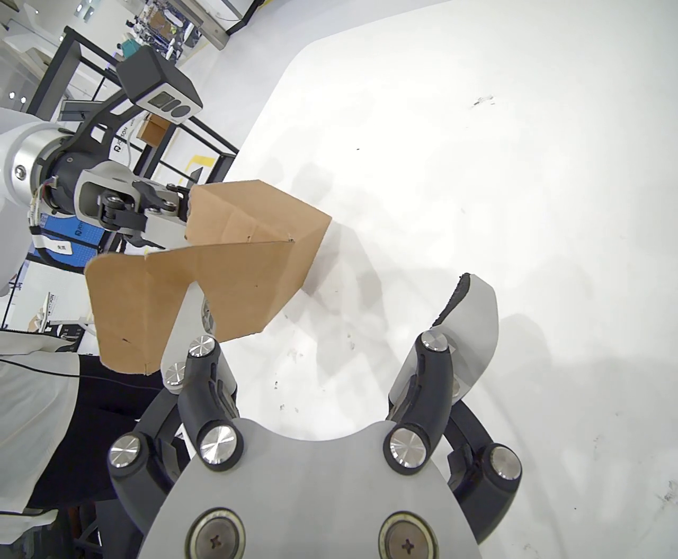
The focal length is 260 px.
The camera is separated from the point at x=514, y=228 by 155 mm.
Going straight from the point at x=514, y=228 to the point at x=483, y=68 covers 153 mm.
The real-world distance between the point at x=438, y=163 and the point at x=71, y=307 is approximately 3372 mm.
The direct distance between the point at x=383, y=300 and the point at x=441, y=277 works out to 47 mm.
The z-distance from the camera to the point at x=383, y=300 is 200 mm.
